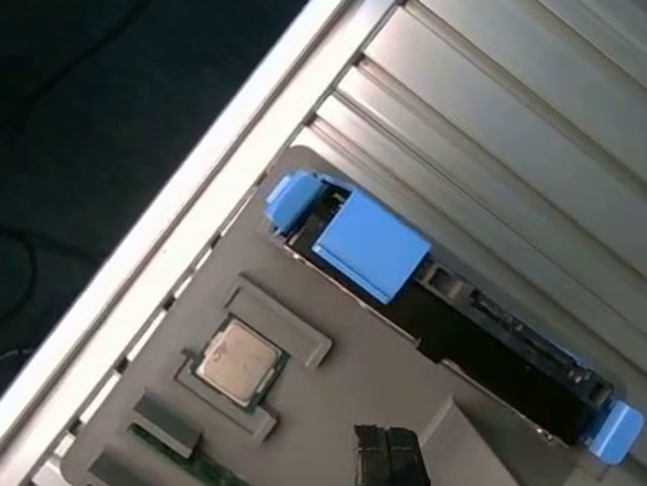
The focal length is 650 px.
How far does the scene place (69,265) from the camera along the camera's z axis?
115.4cm

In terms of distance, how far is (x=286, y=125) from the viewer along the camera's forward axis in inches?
12.97

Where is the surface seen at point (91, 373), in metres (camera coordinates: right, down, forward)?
(-0.119, 0.066, 0.336)

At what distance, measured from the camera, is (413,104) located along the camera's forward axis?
1.086 feet

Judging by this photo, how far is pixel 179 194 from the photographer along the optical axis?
331mm

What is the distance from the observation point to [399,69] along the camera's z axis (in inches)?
12.91

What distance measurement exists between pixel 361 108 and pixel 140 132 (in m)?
0.889

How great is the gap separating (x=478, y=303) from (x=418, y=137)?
0.167 metres

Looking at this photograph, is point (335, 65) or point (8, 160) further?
point (8, 160)

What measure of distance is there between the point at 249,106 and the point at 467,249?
0.442ft

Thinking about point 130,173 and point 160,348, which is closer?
point 160,348

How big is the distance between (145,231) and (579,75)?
24.0 centimetres

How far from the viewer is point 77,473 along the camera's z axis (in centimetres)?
33.1

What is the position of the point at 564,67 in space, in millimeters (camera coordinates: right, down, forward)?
(127, -92, 329)

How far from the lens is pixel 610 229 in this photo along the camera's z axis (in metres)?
0.333

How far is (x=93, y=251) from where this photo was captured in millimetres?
1152

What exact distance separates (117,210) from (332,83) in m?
0.898

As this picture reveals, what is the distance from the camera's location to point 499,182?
0.332m

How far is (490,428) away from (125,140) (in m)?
0.957

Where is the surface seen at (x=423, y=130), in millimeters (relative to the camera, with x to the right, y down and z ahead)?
(52, -58, 330)
